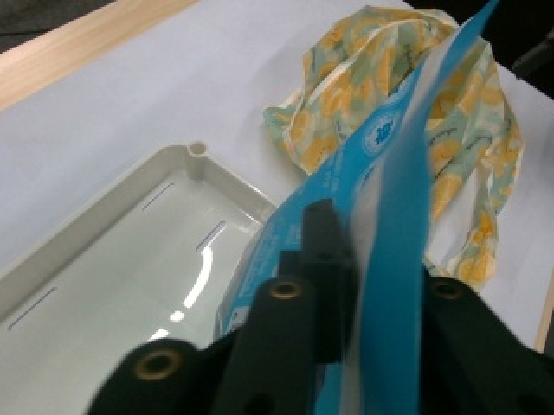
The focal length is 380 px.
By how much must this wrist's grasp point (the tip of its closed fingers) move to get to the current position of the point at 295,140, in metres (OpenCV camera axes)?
(-0.003, -0.066, 0.216)

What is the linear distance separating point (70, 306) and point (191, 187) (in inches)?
4.98

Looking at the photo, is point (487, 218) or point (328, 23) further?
point (328, 23)

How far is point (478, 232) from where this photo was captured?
1.179 ft

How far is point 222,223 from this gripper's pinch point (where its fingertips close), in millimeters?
221

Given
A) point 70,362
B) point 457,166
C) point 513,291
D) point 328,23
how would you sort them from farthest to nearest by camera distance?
point 328,23 → point 513,291 → point 457,166 → point 70,362

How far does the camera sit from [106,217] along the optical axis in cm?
29.3

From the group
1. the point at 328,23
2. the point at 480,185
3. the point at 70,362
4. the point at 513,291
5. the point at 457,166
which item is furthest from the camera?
the point at 328,23

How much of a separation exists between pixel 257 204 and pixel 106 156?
0.452 ft

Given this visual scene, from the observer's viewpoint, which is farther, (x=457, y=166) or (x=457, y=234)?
(x=457, y=234)

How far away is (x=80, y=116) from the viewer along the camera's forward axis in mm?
348

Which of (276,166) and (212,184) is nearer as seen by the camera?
(212,184)

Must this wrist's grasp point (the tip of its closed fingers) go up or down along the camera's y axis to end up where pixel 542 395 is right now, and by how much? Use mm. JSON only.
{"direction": "down", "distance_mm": 17}

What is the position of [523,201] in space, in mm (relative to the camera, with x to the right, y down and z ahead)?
(285, -7, 410)

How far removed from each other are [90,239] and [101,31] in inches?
9.88

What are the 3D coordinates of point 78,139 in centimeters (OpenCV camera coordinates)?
(-17.0, -5.9, 33.8)

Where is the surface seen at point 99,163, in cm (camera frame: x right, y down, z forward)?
(-15.0, -3.7, 33.1)

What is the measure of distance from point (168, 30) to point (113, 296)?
292mm

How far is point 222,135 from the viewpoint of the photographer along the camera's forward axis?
368 millimetres

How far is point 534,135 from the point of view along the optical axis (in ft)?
1.531

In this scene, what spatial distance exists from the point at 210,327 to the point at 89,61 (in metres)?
0.297

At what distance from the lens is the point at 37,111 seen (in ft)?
1.121

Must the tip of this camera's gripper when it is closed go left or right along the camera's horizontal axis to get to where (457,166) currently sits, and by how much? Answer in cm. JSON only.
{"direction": "right", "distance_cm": 13.4}

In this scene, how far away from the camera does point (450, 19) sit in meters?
0.392

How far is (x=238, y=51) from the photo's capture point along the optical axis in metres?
0.426

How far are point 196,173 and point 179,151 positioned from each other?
0.025m

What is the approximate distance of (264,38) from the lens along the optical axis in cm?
44.4
